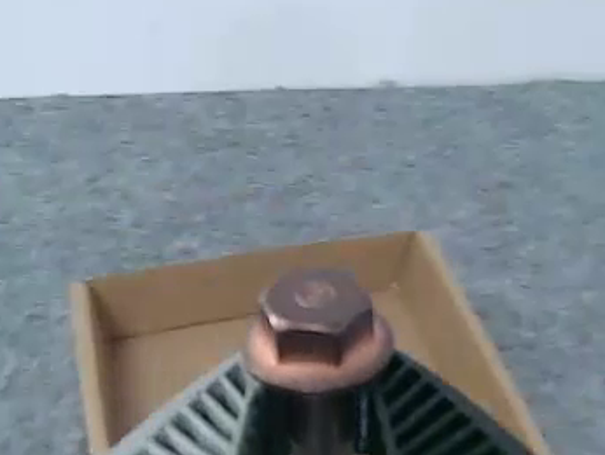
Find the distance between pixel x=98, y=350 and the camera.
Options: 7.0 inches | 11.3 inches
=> 11.3 inches
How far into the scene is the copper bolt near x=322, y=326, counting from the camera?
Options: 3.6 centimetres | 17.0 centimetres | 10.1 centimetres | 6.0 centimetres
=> 10.1 centimetres
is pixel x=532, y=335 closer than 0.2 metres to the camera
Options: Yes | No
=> No
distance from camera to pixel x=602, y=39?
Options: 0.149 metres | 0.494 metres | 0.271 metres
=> 0.494 metres
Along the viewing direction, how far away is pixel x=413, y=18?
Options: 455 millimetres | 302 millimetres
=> 455 millimetres
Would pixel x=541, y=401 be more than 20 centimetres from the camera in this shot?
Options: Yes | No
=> Yes
